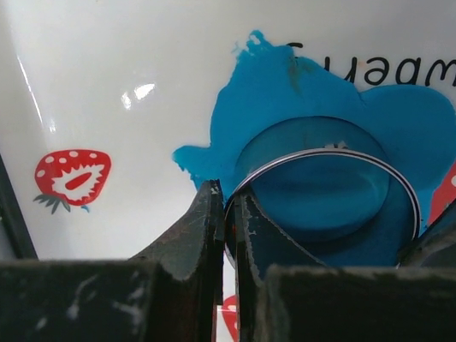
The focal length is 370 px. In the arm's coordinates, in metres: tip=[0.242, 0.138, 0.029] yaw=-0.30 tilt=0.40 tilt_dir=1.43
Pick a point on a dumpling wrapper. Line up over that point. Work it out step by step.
Dumpling wrapper: pixel (312, 187)
Where the gripper would land: (231, 169)
Offset right in the image ≈ 0.034 m
Offset up in the image ≈ 0.001 m
Image right, in the arm's axes = (cos(yaw), sin(yaw)) = (cos(-0.30), sin(-0.30)) = (0.955, -0.296)
Image up, in the arm's axes = (-sin(yaw), cos(yaw)) = (0.296, 0.955)
Move = offset right × image right + offset up × image up = 0.034 × (0.955, -0.296) + 0.001 × (0.296, 0.955) = (0.033, -0.009) m
New position = tip + move = (0.242, 0.138) + (0.033, -0.009) = (0.275, 0.129) m
Distance to move = √(0.033² + (-0.009)²) = 0.034 m
Lined up already (within 0.02 m)? 0.034 ≥ 0.02, so no
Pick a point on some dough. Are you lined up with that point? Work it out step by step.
Dough: pixel (278, 93)
Where the gripper would land: (231, 169)
Offset right in the image ≈ 0.018 m
Offset up in the image ≈ 0.036 m
Image right, in the arm's axes = (cos(yaw), sin(yaw)) = (cos(-0.30), sin(-0.30)) = (0.955, -0.296)
Image up, in the arm's axes = (-sin(yaw), cos(yaw)) = (0.296, 0.955)
Move = offset right × image right + offset up × image up = 0.018 × (0.955, -0.296) + 0.036 × (0.296, 0.955) = (0.028, 0.029) m
New position = tip + move = (0.242, 0.138) + (0.028, 0.029) = (0.270, 0.167) m
Distance to move = √(0.028² + 0.029²) = 0.040 m
Lined up (within 0.02 m)? 0.040 ≥ 0.02, so no
